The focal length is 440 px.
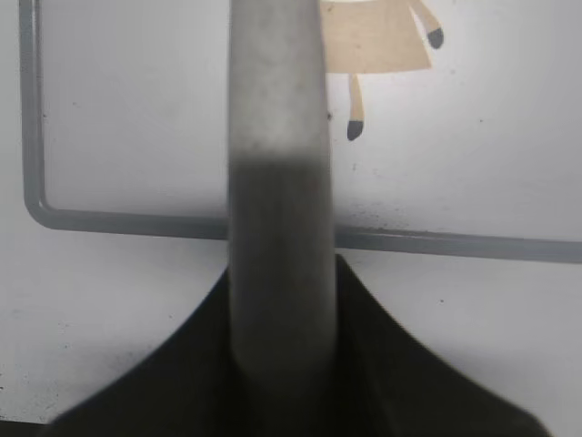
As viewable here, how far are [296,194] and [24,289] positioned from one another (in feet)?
0.510

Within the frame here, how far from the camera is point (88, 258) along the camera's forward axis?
7.09 inches

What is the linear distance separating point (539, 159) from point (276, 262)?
0.368 feet

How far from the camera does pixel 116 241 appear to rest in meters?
0.178

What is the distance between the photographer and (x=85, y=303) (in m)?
0.183

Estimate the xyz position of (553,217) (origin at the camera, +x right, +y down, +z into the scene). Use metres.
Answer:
(0.088, 0.005, 0.152)

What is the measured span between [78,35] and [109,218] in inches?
2.65

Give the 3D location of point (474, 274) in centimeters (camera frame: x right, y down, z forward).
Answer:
(6.7, 2.7, 16.4)

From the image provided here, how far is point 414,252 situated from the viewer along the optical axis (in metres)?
0.161

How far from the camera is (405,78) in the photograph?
15.1cm

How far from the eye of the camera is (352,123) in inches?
6.10

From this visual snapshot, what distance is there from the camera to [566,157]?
0.149m

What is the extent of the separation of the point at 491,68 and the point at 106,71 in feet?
0.437

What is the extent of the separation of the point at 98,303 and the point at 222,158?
0.264 ft

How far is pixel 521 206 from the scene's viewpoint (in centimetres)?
15.3

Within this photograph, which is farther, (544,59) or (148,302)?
(148,302)

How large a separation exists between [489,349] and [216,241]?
4.34 inches

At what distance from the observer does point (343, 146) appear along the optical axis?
0.514 ft

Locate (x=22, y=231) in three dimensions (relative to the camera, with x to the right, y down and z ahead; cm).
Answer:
(-10.9, 1.2, 18.1)

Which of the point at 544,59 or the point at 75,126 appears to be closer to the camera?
the point at 544,59

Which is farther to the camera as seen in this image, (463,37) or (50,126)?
(50,126)
